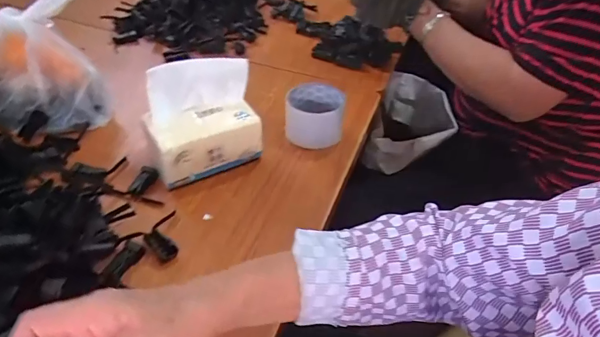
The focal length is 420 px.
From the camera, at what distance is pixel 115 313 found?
10.48 inches

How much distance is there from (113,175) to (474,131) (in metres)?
0.608

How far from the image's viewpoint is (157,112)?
20.28 inches

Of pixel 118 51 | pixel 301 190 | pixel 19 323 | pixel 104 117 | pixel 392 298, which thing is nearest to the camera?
pixel 19 323

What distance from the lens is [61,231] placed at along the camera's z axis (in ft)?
1.342

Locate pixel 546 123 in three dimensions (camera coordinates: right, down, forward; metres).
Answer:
(0.387, -0.071, 0.663)

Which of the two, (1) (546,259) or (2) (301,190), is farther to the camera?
(2) (301,190)

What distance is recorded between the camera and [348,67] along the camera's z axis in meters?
0.771

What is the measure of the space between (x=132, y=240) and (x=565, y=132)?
65.6 centimetres

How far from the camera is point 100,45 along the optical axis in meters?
0.811

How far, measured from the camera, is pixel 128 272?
1.454 feet

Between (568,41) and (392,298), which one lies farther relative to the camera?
(568,41)

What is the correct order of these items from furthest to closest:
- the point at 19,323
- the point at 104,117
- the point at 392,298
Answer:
the point at 104,117 > the point at 392,298 > the point at 19,323

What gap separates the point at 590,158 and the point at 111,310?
729mm

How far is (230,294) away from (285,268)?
0.049 meters

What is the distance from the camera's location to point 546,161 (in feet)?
2.252

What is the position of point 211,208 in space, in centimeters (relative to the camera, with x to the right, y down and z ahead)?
(-10.9, 4.9, 51.7)

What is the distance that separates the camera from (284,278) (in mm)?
325

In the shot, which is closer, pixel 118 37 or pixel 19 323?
pixel 19 323

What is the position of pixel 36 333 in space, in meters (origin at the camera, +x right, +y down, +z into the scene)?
(-0.160, 0.100, 0.255)

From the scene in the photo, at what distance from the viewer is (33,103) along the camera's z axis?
1.961ft

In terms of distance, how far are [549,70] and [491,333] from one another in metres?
0.408

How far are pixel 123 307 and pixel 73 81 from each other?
0.447 m
